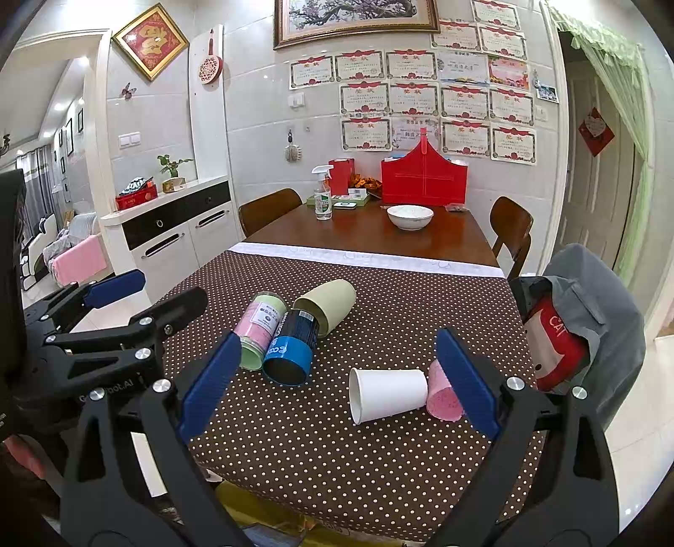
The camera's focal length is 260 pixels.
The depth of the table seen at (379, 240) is 79.8 cm.
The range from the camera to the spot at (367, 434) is 26.4 cm.
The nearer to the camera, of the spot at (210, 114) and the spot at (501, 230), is the spot at (501, 230).
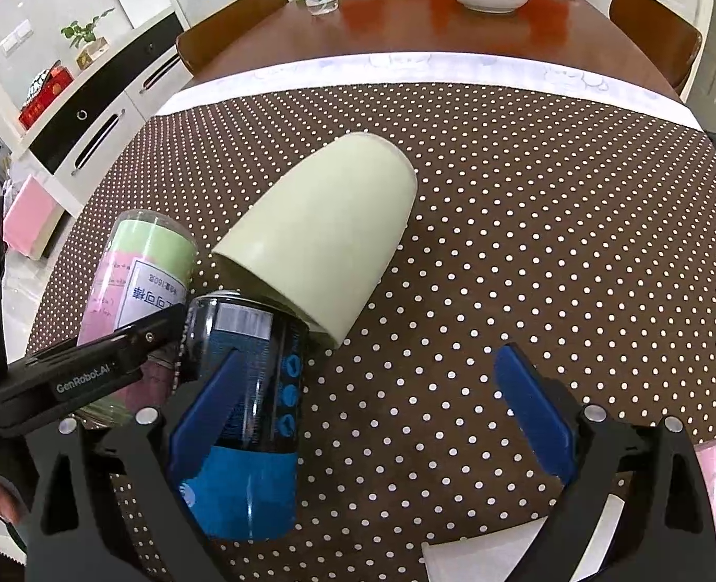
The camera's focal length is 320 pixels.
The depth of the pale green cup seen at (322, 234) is 13.1 cm.
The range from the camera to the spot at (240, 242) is 12.6 cm.
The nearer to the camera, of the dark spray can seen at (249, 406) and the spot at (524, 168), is the dark spray can seen at (249, 406).
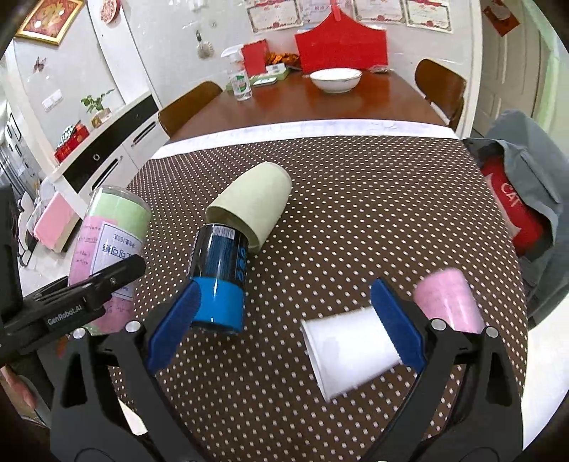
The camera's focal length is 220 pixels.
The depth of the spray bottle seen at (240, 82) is 65.6 cm.
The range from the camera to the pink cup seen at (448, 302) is 13.0 cm.
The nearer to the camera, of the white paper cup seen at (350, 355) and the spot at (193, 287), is the spot at (193, 287).
